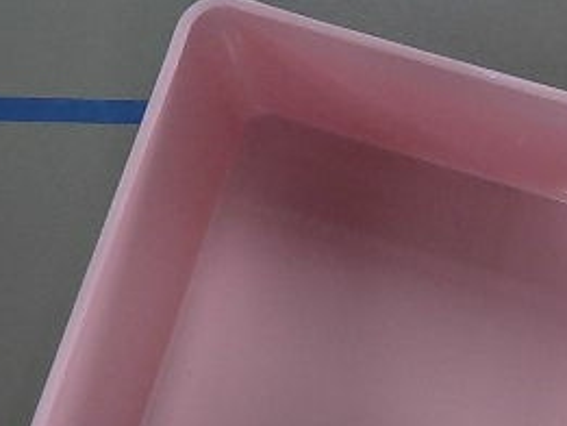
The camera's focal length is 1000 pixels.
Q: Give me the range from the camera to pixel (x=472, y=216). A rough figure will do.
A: 0.40m
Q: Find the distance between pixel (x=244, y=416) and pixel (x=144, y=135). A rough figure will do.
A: 0.13m
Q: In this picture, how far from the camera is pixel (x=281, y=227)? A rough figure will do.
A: 0.40m
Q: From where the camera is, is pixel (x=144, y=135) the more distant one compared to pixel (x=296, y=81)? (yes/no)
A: no
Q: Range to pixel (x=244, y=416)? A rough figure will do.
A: 0.39m
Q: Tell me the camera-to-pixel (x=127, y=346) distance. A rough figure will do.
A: 0.35m
